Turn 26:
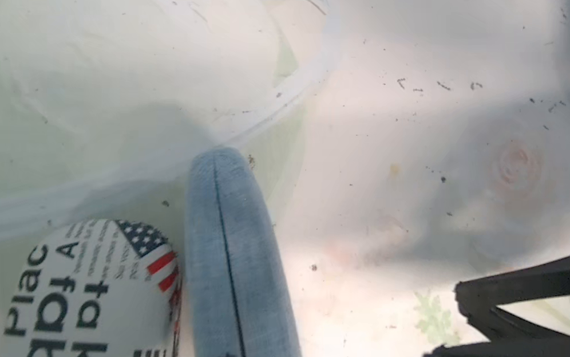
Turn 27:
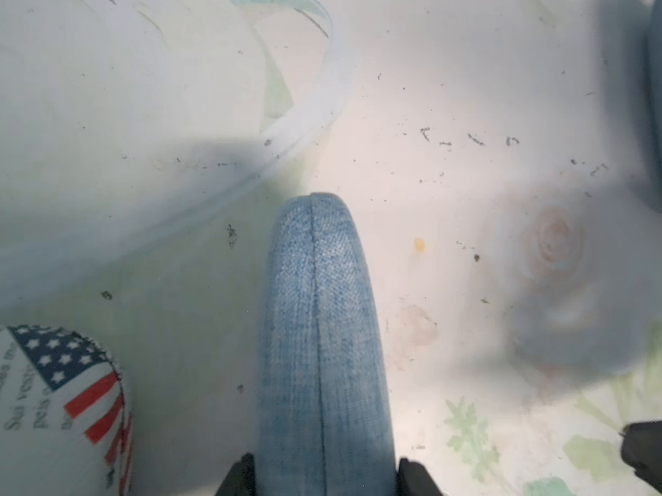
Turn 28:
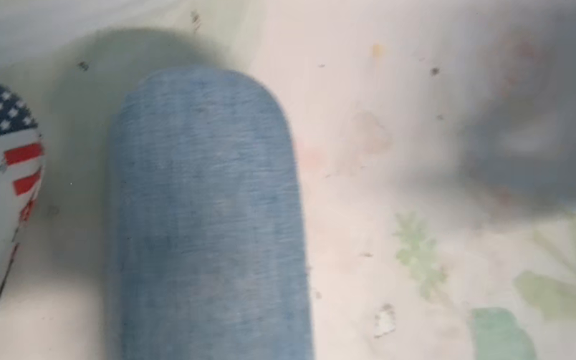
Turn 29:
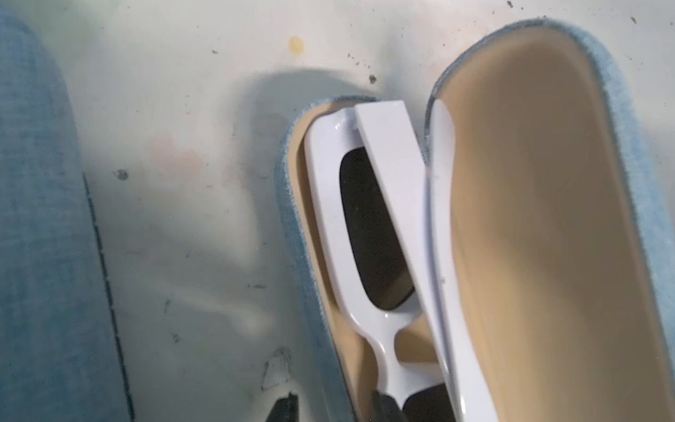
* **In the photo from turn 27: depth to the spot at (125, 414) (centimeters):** 10.1
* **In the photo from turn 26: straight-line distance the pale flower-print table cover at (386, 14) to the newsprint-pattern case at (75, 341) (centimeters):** 22.9
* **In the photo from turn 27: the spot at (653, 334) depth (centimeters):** 21.0
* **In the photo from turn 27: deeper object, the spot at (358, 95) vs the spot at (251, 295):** spot at (358, 95)
